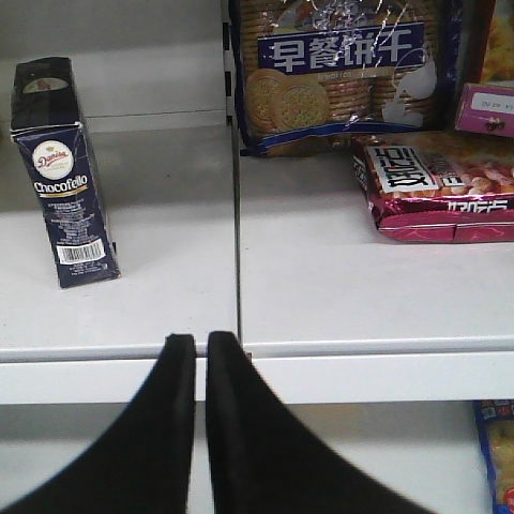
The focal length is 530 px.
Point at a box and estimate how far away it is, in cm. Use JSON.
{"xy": [50, 134], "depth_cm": 31.1}
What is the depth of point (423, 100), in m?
0.468
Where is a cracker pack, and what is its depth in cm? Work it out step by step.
Pixel: (331, 70)
Edges: (238, 77), (447, 77)
Apparent size = 447 - 238 = 209 px
Real size ~ 18.4 cm
Distance from the camera = focal length * real size / apparent size = 530 * 18.4 / 209 = 46.7 cm
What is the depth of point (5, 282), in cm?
38.7
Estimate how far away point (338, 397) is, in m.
0.301
